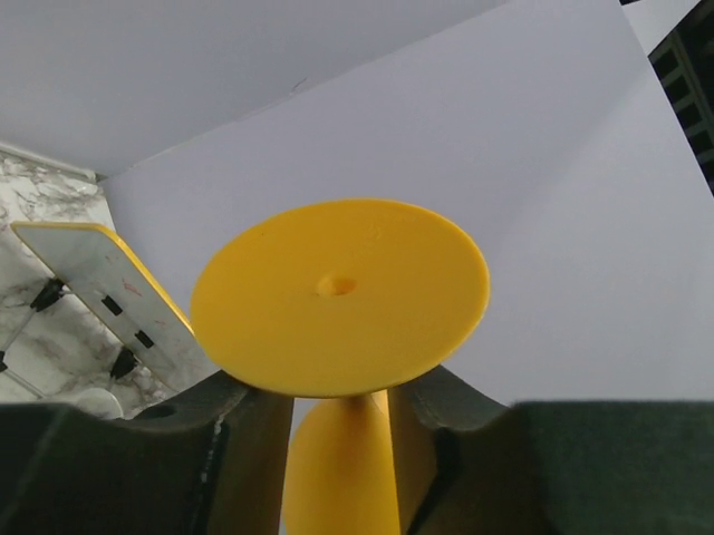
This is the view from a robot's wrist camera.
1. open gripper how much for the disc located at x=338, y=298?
Roughly 7.0 cm
